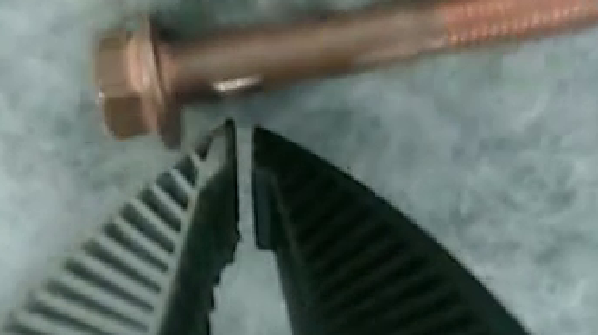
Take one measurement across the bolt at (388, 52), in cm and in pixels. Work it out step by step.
Real size ≈ 7.3 cm
Edges: (95, 88), (587, 28)
Apparent size = sqrt((587 - 95)^2 + (88 - 28)^2) = 496 px
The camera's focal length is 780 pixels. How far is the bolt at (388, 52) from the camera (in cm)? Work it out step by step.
Distance = focal length * real size / apparent size = 780 * 7.3 / 496 = 11.5 cm
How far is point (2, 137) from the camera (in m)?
0.12
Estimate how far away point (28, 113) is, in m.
0.12
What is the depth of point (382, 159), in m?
0.12
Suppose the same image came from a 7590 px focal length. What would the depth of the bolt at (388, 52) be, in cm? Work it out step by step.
Distance = focal length * real size / apparent size = 7590 * 7.3 / 496 = 111.7 cm
